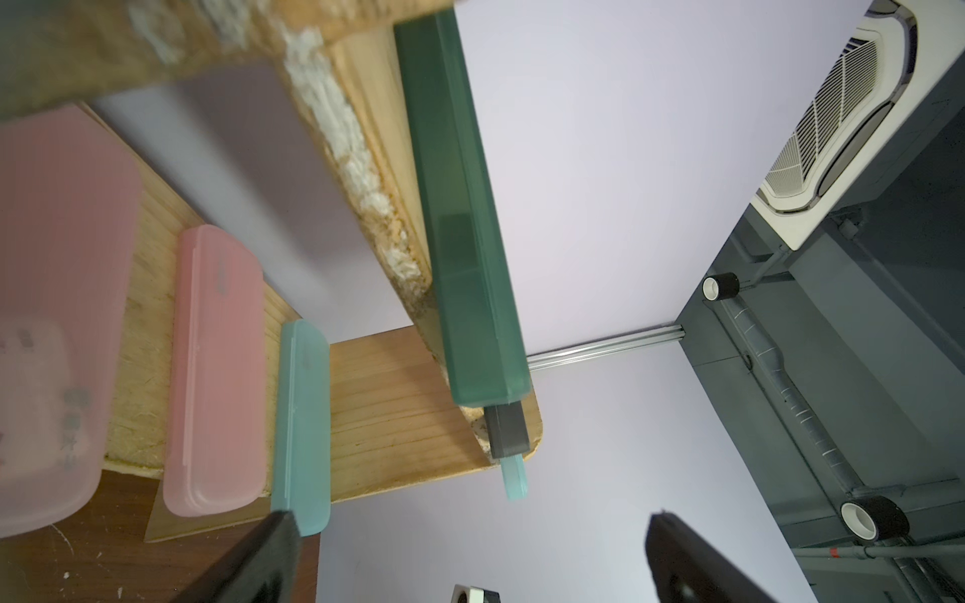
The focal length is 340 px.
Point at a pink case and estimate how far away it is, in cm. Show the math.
Position in the image: (216, 415)
Edge pixels: (212, 513), (231, 236)
Size in the image = √((231 - 212)² + (513 - 236)²) = 278 px
Physical size ≈ 21.2 cm
Distance = focal length · physical size / size in the image = 340 · 21.2 / 278 = 25.9 cm
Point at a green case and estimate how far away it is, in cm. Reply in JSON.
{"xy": [487, 367], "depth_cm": 10.9}
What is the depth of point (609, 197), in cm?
53.7
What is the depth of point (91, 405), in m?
0.176
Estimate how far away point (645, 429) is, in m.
0.785
